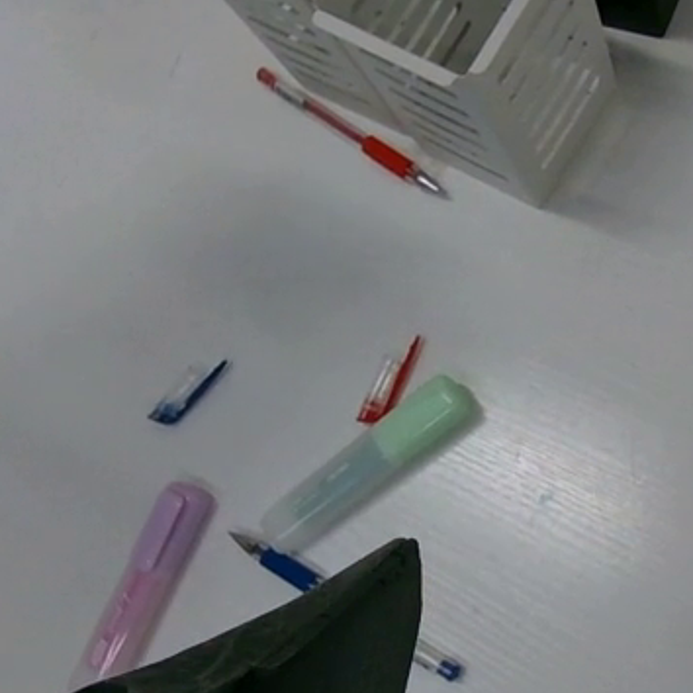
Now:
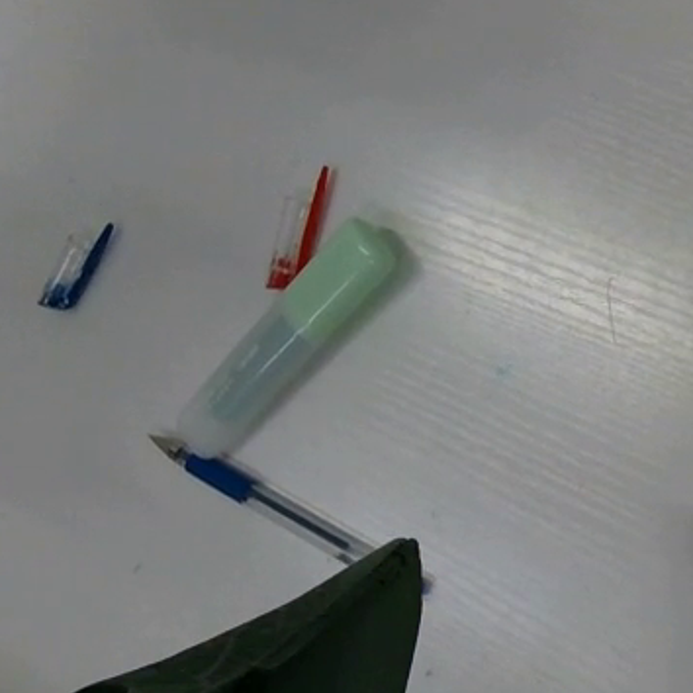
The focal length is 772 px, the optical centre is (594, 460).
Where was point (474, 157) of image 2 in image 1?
[536, 341]
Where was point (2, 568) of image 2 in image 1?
[56, 644]
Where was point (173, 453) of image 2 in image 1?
[250, 548]
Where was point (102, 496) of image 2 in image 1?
[172, 582]
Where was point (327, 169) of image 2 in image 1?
[419, 338]
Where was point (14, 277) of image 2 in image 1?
[128, 395]
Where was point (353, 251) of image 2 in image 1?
[437, 398]
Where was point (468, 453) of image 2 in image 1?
[510, 561]
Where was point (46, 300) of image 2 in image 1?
[155, 415]
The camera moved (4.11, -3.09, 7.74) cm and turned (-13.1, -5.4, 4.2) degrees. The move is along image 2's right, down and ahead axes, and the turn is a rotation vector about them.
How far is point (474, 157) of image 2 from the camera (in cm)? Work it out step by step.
Same point in image 1: (536, 341)
Lens distortion: small
Without the rotation = (536, 341) rotated by (13.1, 5.4, -4.2) degrees = (592, 153)
Disparity in x = 592 - 474 = 118 px
Pixels from centre = 592 - 594 = -2 px
Depth = (focal length * move right - pixels from centre * move ahead) / disparity = (772 * 4.11 - (-2) * 7.74) / 118 = (3172.92 - (-15.48)) / 118 = 3188.4 / 118 = 27.0 cm
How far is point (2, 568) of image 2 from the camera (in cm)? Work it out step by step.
Same point in image 1: (56, 644)
Lens distortion: too large to triangulate
Estimated depth ~ 35.9 cm
